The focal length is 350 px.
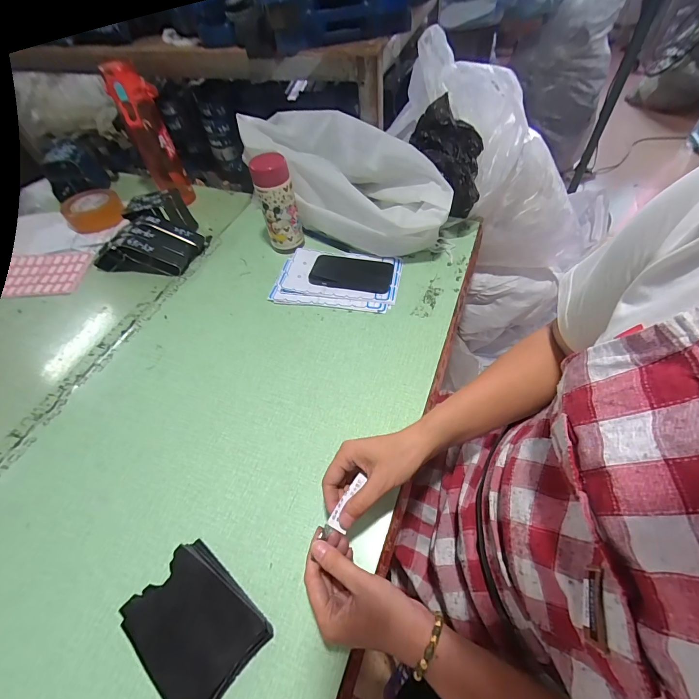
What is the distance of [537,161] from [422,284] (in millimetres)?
342

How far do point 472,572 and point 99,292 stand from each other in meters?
0.768

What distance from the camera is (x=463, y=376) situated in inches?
34.52

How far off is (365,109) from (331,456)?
593mm

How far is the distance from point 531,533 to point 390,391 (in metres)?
0.248

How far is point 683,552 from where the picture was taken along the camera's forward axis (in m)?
0.168

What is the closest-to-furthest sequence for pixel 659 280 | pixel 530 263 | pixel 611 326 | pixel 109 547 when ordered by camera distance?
pixel 659 280 < pixel 611 326 < pixel 109 547 < pixel 530 263

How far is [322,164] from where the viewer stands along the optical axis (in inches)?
23.34

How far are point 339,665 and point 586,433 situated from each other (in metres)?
0.315

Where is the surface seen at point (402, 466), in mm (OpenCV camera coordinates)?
(53, 117, 348)

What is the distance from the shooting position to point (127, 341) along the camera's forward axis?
598 millimetres

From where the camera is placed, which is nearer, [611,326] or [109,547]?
[611,326]

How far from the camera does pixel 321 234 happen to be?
2.329 feet

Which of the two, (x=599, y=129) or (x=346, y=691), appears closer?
(x=346, y=691)

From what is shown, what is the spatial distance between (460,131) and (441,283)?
11.18 inches

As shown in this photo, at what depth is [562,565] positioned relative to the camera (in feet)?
0.833

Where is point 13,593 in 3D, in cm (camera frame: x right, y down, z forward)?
(-37.3, 27.1, 38.6)

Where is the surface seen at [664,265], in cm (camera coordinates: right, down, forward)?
(18.9, -5.0, 20.9)

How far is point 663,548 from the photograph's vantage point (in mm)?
175

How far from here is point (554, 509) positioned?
28.3 centimetres

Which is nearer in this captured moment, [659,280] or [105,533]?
[659,280]

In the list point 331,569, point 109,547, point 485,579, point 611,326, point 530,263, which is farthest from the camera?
point 530,263

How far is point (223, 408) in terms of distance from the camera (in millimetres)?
503
